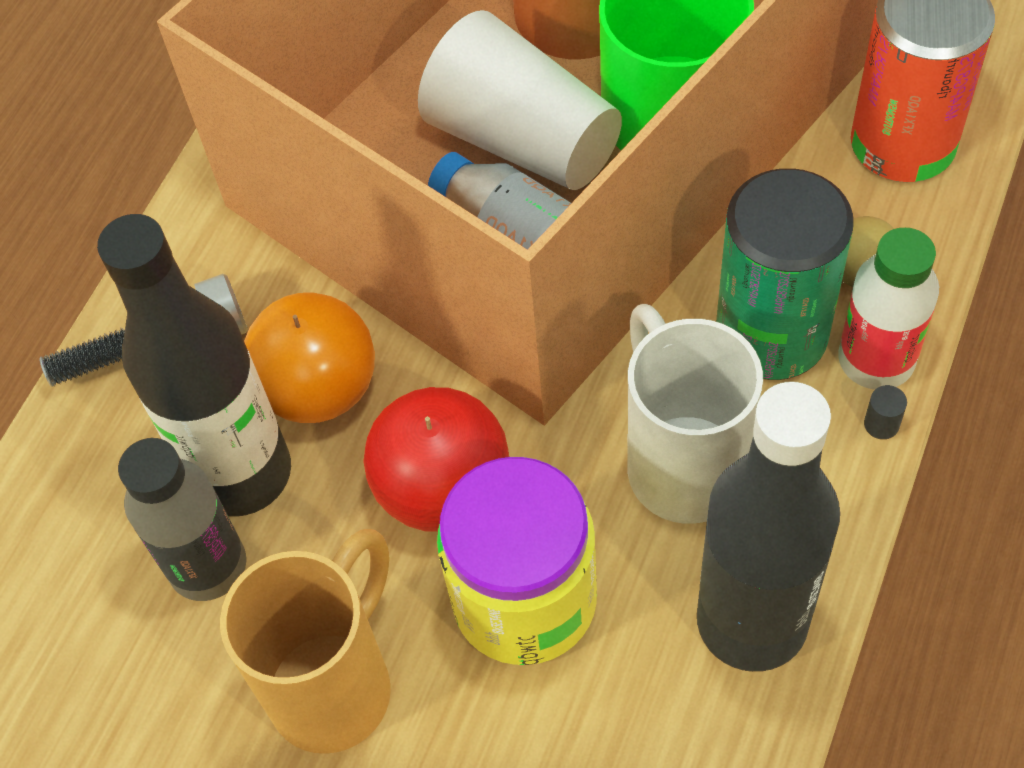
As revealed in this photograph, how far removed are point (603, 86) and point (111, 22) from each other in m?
1.369

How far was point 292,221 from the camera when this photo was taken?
3.076ft

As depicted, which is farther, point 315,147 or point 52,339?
point 52,339

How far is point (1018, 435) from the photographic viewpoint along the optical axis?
176.6 cm

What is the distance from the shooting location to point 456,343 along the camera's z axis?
90.4 cm

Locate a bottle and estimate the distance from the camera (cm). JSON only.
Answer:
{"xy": [890, 310], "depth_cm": 83.6}

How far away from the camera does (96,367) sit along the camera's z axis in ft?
3.040

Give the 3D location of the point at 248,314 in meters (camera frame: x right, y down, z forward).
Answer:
(-0.161, -0.042, 0.957)

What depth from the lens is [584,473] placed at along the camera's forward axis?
0.890 metres

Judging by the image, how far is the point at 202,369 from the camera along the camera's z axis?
764mm

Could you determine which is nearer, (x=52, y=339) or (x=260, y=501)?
(x=260, y=501)

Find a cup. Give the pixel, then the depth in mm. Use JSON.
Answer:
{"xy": [516, 102], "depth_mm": 935}

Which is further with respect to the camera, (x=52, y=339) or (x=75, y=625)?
(x=52, y=339)

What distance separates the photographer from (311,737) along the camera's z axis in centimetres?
79.6

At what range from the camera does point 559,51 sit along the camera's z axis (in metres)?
1.032

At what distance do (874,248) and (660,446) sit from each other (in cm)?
20.1

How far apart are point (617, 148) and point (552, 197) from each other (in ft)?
0.309

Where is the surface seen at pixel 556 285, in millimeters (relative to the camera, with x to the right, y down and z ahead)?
(23, -50, 804)

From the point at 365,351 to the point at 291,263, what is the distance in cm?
12.0
